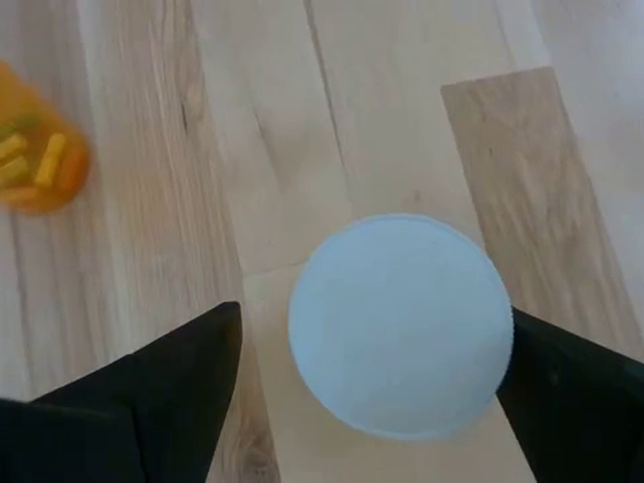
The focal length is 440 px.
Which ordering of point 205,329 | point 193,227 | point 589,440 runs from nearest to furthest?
point 589,440 → point 205,329 → point 193,227

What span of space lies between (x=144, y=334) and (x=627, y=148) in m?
0.190

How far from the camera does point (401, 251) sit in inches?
3.47

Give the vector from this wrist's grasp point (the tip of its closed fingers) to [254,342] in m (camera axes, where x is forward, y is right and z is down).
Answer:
(0.039, -0.034, 0.014)

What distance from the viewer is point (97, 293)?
0.150 metres

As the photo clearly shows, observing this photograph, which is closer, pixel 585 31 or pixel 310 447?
pixel 310 447

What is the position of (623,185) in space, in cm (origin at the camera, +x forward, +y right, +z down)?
(16.1, 11.3, -2.1)

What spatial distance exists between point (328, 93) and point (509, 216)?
8.2 centimetres

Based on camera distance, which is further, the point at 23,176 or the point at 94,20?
the point at 94,20

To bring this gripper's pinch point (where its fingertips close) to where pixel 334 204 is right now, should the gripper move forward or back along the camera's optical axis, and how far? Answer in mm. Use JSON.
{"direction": "forward", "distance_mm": 49}

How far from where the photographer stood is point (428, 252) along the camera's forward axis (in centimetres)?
8.8

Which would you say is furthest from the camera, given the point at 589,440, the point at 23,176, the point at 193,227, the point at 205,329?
the point at 193,227

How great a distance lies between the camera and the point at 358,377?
8.4cm

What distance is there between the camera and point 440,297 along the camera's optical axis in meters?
0.086

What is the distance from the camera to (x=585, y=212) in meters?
0.159

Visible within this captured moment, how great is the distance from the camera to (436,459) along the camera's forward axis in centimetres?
14.2

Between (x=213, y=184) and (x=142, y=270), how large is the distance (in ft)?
0.129

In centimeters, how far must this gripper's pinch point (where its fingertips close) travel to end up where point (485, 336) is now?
3.2

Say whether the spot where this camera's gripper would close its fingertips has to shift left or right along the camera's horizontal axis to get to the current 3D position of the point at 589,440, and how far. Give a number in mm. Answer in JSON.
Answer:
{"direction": "right", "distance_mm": 31}

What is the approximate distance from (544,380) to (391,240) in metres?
0.038

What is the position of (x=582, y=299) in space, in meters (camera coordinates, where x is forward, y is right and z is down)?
(0.152, 0.093, 0.021)

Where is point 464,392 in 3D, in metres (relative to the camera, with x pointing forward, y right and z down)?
(0.084, 0.028, 0.029)

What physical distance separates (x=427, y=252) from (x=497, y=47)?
12.4cm

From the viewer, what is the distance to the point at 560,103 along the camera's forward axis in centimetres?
16.7

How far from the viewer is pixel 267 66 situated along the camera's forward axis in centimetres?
16.8

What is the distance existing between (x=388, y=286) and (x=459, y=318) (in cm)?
1.5

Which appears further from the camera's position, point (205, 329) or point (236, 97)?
point (236, 97)
